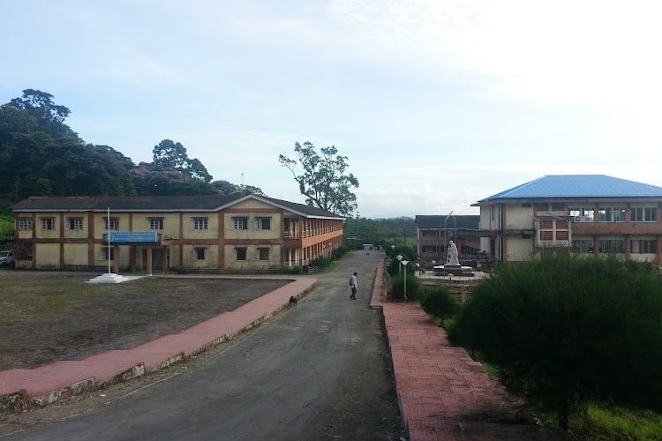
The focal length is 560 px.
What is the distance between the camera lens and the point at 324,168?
68688mm

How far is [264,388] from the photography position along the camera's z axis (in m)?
10.8

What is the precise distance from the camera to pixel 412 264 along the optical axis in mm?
36094

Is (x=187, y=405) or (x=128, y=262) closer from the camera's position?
(x=187, y=405)

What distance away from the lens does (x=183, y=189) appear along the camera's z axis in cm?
6719

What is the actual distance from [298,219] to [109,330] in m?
25.6

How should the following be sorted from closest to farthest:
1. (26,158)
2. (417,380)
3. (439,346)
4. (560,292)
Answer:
(560,292), (417,380), (439,346), (26,158)

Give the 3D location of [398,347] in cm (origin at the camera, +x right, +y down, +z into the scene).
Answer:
(177, 335, 1465)

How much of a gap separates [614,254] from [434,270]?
25988mm

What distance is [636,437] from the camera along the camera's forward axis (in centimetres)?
775

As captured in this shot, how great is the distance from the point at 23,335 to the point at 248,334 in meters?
6.46

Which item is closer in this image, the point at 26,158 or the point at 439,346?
the point at 439,346

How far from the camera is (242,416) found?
28.9 ft

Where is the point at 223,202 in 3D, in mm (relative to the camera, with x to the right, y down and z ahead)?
(-7892, -1332, 41062)

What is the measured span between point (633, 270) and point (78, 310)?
19.7 metres

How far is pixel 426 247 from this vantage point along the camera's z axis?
5475 centimetres

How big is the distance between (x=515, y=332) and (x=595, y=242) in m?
33.9

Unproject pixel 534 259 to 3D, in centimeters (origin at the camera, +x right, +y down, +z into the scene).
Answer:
(308, 59, 845)

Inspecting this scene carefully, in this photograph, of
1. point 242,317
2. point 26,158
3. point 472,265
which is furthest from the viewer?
point 26,158

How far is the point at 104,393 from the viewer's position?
34.3ft

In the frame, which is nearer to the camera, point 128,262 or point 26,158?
point 128,262

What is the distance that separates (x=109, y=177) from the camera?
59250mm

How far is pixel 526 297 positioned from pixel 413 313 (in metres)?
14.9
